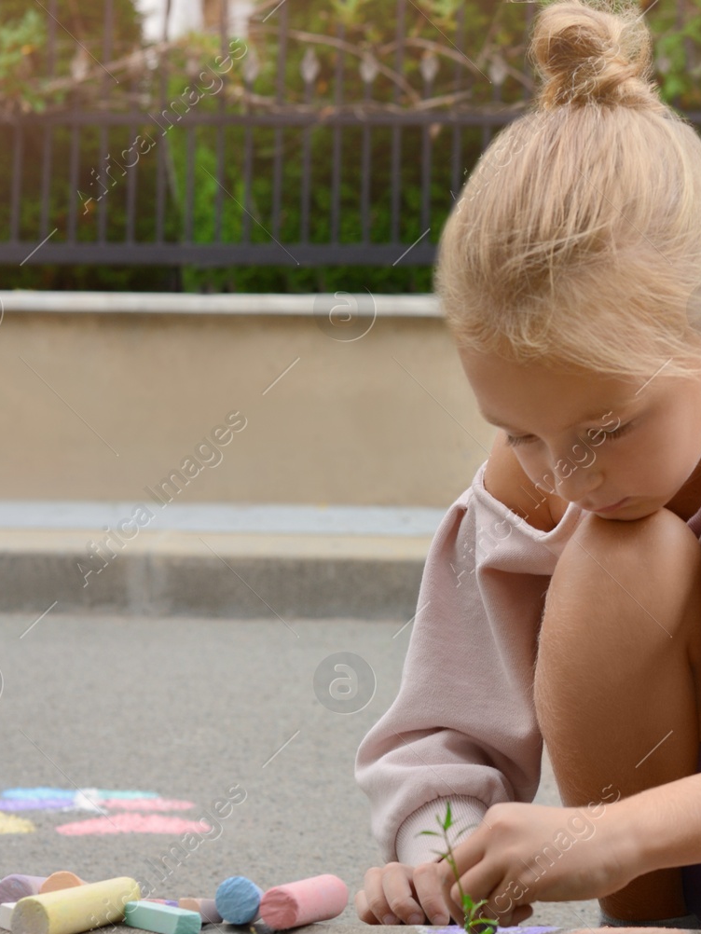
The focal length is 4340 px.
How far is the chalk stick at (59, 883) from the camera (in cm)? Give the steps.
Edge pixels: (38, 891), (84, 882)
Actual size ≈ 2.5 cm
Size in the image = √((84 − 38)² + (891 − 882)²) = 47 px
Distance = focal length × actual size / size in the image = 4340 × 2.5 / 47 = 230.9 cm
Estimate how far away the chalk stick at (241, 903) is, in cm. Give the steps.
Edge pixels: (238, 875), (238, 925)
Actual size ≈ 2.6 cm
Size in the image = 925 − 875 = 50 px
Distance = focal length × actual size / size in the image = 4340 × 2.6 / 50 = 225.7 cm
